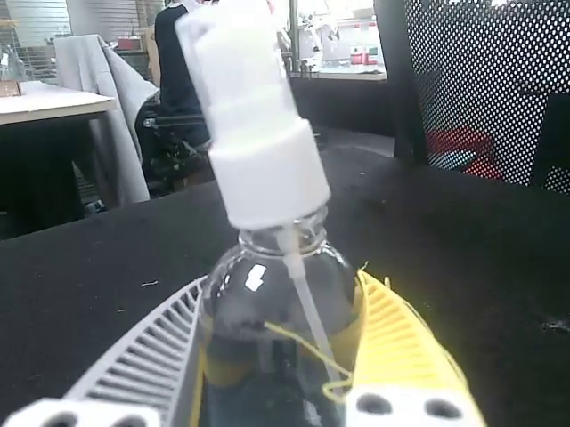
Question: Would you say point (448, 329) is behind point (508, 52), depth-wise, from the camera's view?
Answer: No

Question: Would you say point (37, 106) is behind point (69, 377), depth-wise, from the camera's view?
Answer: Yes

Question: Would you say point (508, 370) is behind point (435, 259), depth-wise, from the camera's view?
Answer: No

